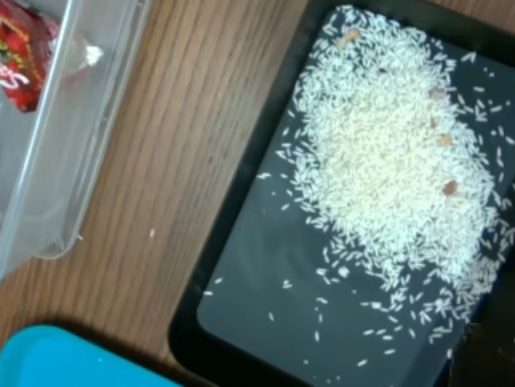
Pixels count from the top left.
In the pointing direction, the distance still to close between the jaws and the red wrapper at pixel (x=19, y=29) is 277 mm.
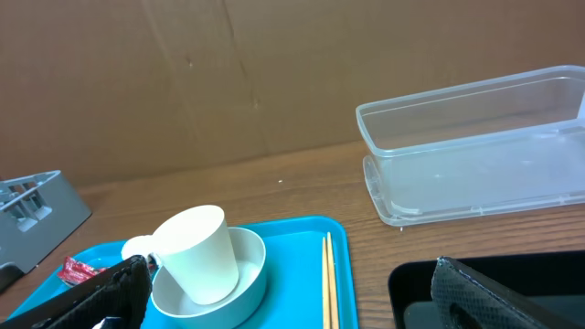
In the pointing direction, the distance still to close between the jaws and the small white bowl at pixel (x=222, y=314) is 115 mm.
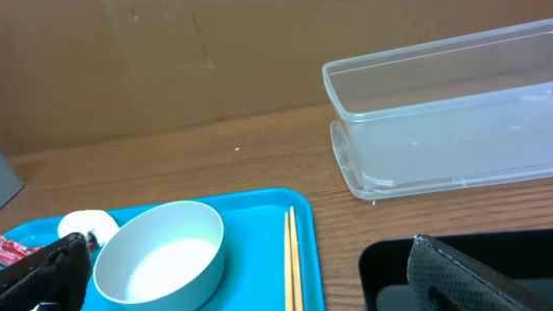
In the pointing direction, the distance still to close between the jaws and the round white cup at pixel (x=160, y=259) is 187 mm.
